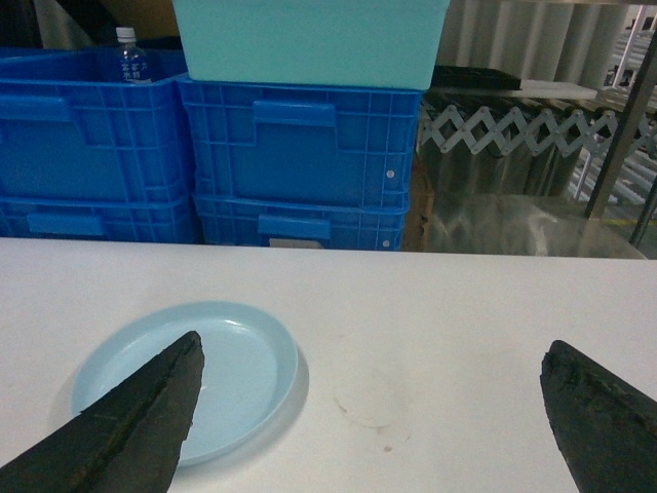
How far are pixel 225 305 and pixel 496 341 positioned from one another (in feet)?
0.942

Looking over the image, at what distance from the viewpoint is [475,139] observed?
151.9 centimetres

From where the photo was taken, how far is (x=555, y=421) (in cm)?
9.4

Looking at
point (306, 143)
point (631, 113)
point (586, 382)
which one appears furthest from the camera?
point (631, 113)

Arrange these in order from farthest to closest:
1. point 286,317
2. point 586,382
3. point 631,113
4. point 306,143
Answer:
point 631,113
point 306,143
point 286,317
point 586,382

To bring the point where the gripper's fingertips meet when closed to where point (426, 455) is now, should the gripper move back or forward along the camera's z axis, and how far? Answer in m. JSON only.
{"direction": "forward", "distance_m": 0.213}

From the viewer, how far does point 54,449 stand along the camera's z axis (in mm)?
64

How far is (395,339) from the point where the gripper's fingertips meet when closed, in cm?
33.6

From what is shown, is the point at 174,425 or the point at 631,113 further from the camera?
the point at 631,113

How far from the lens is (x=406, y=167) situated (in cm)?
57.2

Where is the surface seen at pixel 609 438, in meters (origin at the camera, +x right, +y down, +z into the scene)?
(0.053, 0.035, 0.078)

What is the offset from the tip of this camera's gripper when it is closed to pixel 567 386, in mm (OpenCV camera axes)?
(42, 6, -11)

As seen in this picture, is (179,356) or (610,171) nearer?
(179,356)

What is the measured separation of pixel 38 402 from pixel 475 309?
43.8cm

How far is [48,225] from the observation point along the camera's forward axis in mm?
574

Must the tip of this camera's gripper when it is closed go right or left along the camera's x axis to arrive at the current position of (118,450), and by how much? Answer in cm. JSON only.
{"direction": "left", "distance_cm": 4.4}

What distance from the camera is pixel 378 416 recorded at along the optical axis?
342mm

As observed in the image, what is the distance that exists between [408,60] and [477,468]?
1.407 ft

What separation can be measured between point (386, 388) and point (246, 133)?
1.211 feet

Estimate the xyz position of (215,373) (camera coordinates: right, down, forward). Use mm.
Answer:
(-108, 105, 370)

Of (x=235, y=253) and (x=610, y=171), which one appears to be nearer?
(x=235, y=253)

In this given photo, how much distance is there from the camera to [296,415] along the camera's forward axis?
13.28 inches

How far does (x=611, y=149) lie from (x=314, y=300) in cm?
120.9

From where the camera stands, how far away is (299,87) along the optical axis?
500 millimetres

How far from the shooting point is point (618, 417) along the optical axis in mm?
76

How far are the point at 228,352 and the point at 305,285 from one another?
14.2 cm

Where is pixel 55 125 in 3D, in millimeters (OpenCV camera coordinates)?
(-349, -165, 512)
